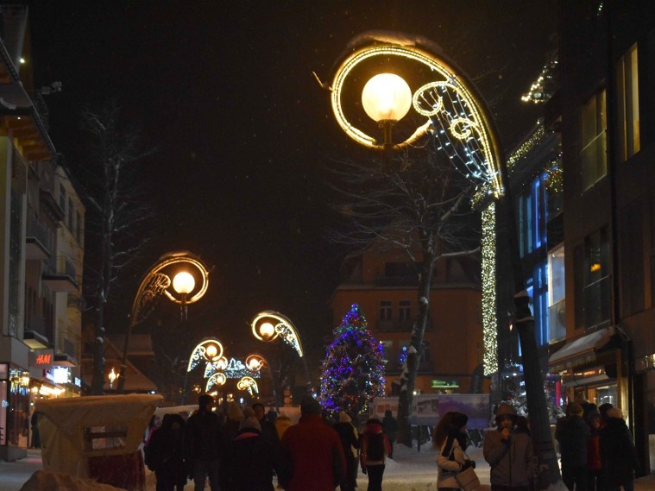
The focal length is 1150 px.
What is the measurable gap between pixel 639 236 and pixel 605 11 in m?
5.48

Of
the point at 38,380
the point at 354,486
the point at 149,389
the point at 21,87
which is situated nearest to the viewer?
the point at 354,486

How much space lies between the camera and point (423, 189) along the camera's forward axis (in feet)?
136

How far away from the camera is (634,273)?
24.6 metres

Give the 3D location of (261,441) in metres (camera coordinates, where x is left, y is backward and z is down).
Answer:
(0.58, -10.12, 1.72)

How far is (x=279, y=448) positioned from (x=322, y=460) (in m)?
0.39

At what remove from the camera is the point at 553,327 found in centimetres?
3429

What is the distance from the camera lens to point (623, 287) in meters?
25.2

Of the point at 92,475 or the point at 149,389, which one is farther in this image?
the point at 149,389

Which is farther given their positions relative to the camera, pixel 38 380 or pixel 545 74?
pixel 38 380

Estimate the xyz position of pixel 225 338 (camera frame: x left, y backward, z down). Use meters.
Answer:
(6.78, -76.55, 6.20)

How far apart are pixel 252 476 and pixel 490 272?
48315 millimetres

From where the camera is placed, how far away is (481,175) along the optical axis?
20.3m

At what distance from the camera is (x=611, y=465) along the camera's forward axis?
15.9 metres

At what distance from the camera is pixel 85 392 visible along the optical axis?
72.9 meters

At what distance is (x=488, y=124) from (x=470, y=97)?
1.42 ft

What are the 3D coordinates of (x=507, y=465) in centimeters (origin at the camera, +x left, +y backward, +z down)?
(-193, -1231, 236)

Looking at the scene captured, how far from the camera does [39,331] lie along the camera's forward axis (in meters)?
46.5

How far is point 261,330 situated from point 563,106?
19003mm

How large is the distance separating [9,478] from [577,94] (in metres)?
16.9

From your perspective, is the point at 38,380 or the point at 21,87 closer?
the point at 21,87

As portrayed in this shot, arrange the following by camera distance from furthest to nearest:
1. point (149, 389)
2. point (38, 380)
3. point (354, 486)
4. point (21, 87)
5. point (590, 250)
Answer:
1. point (149, 389)
2. point (38, 380)
3. point (21, 87)
4. point (590, 250)
5. point (354, 486)

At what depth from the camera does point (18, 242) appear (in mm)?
38645
